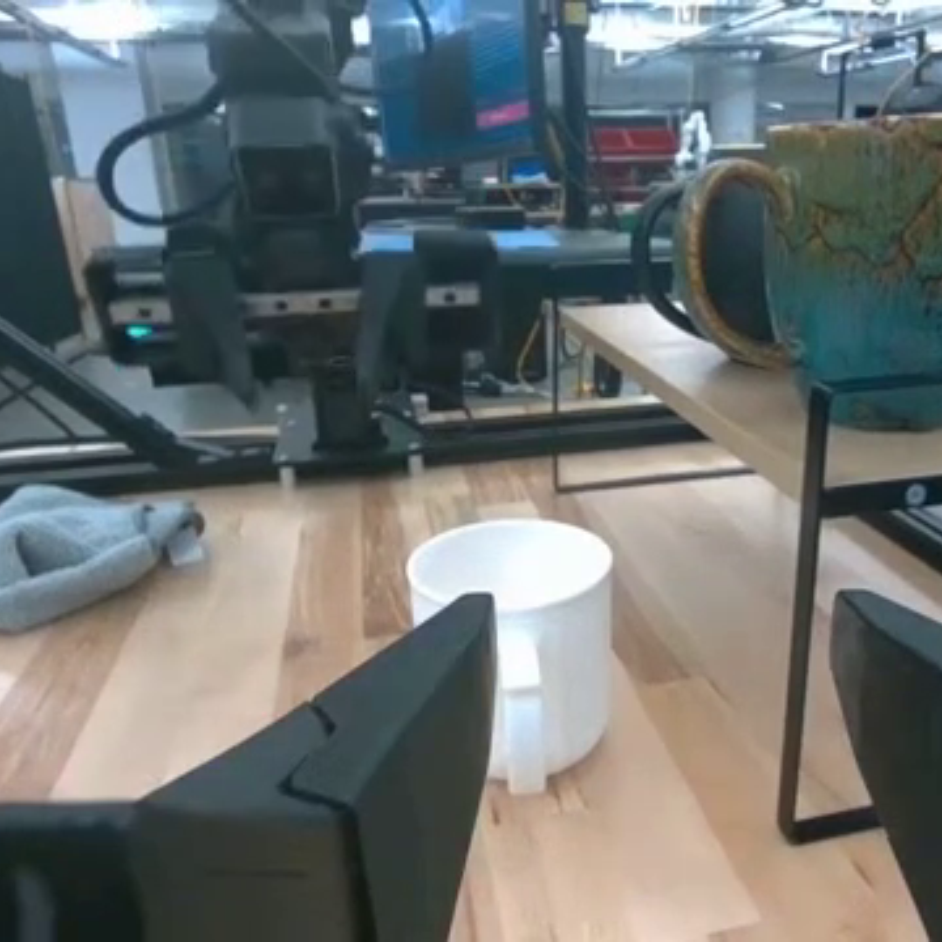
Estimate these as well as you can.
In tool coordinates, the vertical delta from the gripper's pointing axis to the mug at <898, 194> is 1.7 in up.
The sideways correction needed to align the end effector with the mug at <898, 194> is 3.8 in to the right.
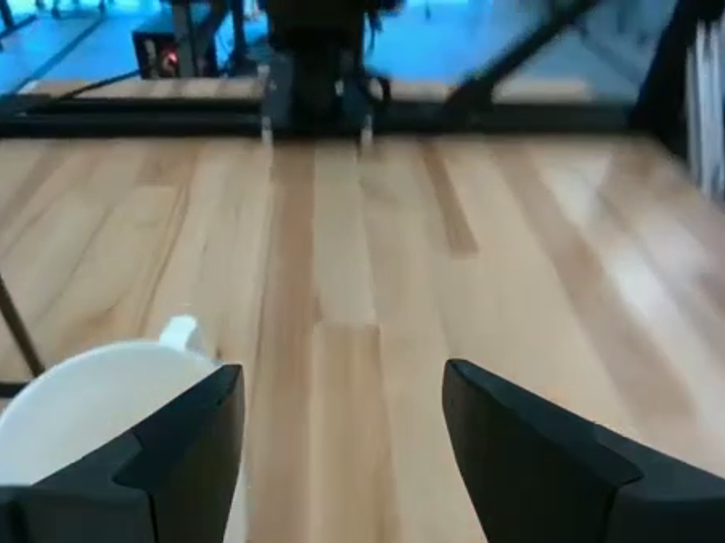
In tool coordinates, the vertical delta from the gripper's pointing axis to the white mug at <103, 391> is 2.2 in down.
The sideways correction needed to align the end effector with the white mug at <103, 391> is 3.5 in to the left.
